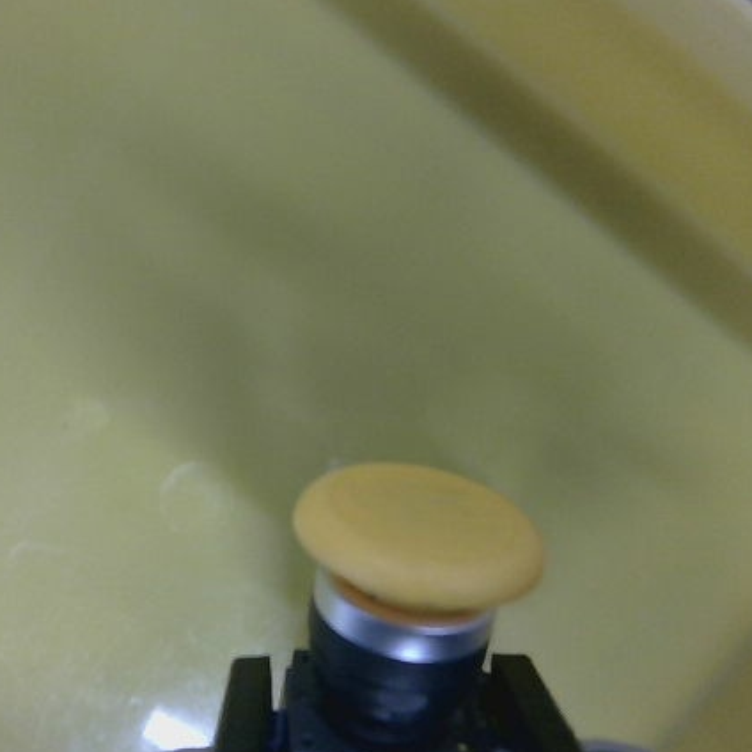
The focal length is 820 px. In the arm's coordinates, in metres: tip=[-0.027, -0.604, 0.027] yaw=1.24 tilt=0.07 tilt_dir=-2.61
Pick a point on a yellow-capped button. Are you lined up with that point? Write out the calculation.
Yellow-capped button: at (424, 540)
Spot straight below the gripper: (378, 660)
Error right in the image ≈ 0.007 m
Error up in the image ≈ 0.039 m
Image right, in the arm's axes = (cos(yaw), sin(yaw)) = (cos(1.24), sin(1.24)) = (0.325, 0.946)
Image up, in the arm's axes = (-sin(yaw), cos(yaw)) = (-0.946, 0.325)
Move = error right × image right + error up × image up = 0.007 × (0.325, 0.946) + 0.039 × (-0.946, 0.325) = (-0.035, 0.019) m
Target = tip + move = (-0.027, -0.604) + (-0.035, 0.019) = (-0.062, -0.585) m
Distance to move = √((-0.035)² + 0.019²) = 0.040 m
Lined up (within 0.02 m)? 0.040 ≥ 0.02, so no
